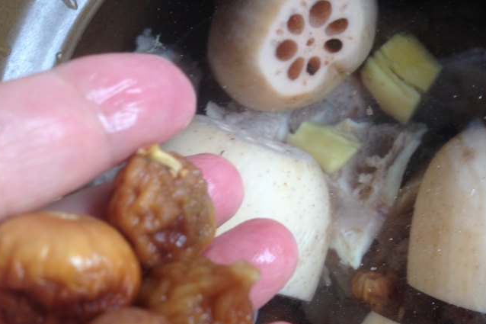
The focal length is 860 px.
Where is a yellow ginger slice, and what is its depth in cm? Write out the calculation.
Pixel: (400, 75)
Edge pixels: (390, 114), (410, 35)
Span in pixels = sqrt((410 - 390)^2 + (114 - 35)^2) = 81 px
Physical span: about 2.8 cm
Distance from the camera = focal length * physical span / span in pixels = 860 * 2.8 / 81 = 29.7 cm
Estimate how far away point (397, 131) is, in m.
0.295
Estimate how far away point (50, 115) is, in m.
0.202
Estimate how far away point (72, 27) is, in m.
0.292
